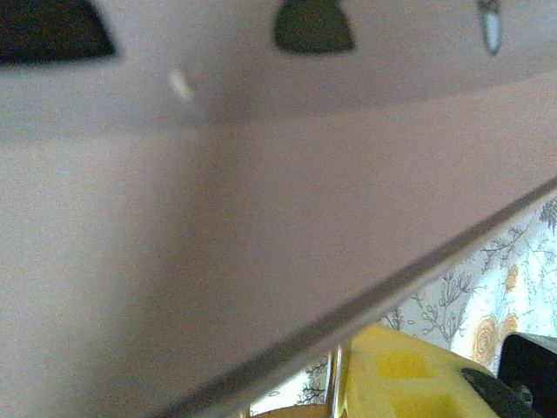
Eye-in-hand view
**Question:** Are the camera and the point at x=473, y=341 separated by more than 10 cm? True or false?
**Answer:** true

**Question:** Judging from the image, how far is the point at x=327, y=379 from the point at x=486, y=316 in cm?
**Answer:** about 14.4 cm

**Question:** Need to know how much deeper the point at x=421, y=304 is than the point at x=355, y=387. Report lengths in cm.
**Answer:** about 11.9 cm

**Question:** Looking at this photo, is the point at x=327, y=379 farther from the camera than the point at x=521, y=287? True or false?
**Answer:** false

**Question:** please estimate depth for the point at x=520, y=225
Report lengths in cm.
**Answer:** about 25.1 cm

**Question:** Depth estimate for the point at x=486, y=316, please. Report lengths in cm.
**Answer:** about 22.5 cm

